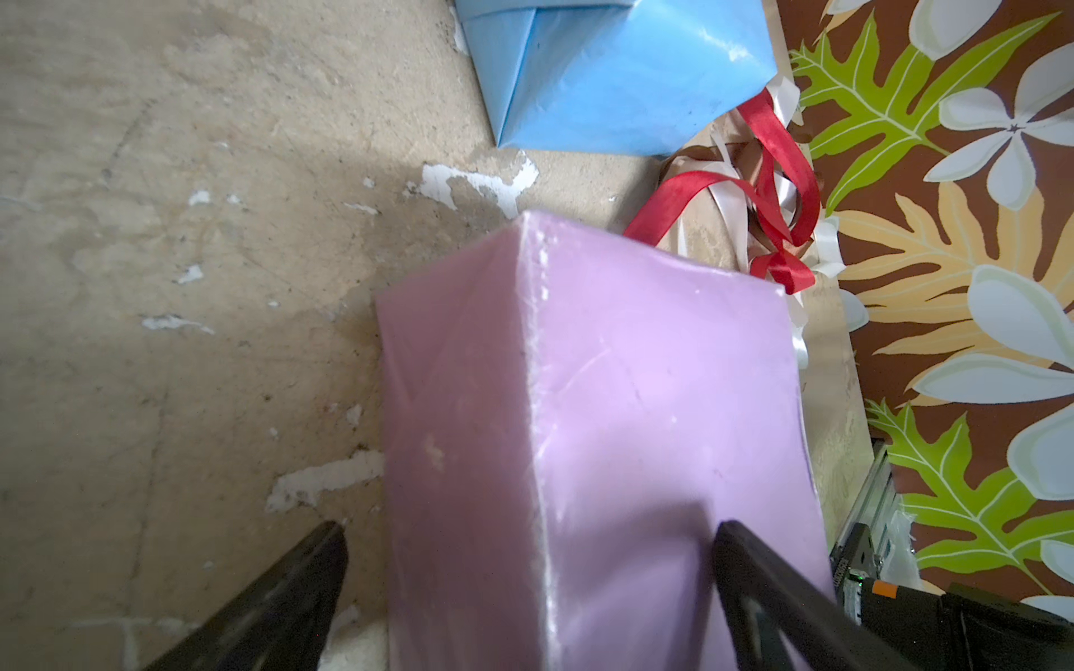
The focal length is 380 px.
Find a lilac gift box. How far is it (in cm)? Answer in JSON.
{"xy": [594, 406], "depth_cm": 7.5}
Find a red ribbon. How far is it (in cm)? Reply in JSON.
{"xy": [677, 192], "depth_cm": 20.5}
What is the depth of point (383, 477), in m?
0.120
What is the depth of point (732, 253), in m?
0.308
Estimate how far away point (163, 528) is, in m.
0.088
